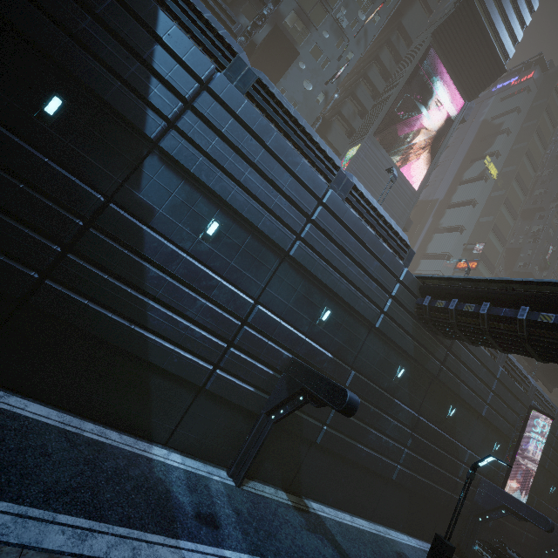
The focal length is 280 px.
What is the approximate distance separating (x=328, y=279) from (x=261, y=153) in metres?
5.82

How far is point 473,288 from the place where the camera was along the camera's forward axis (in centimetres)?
1277

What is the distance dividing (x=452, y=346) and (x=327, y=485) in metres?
10.5

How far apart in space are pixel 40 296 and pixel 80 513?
551cm

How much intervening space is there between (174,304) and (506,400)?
23.5 m

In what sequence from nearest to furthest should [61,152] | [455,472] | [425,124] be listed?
1. [61,152]
2. [455,472]
3. [425,124]

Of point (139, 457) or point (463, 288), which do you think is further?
point (463, 288)

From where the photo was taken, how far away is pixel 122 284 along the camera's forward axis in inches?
346

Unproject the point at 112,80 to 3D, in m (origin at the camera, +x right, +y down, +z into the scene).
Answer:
(-4.99, -5.95, 8.38)

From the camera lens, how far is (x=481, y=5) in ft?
97.9

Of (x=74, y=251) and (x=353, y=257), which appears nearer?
(x=74, y=251)

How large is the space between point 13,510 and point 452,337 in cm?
1703

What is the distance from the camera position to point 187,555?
6.22 meters

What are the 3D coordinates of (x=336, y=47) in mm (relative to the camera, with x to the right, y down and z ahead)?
(5647, -22544, 27172)

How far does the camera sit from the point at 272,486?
11688 mm

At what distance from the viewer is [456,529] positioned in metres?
18.1

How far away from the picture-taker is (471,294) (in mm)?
12625

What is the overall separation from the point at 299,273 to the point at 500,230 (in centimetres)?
5483

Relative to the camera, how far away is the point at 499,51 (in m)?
31.8

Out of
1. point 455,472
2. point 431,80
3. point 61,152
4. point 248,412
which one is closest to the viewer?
point 61,152

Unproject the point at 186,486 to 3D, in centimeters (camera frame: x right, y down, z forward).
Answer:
(-281, 627, 845)

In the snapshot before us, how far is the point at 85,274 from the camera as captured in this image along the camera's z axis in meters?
8.29

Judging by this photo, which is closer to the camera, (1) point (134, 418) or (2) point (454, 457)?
(1) point (134, 418)
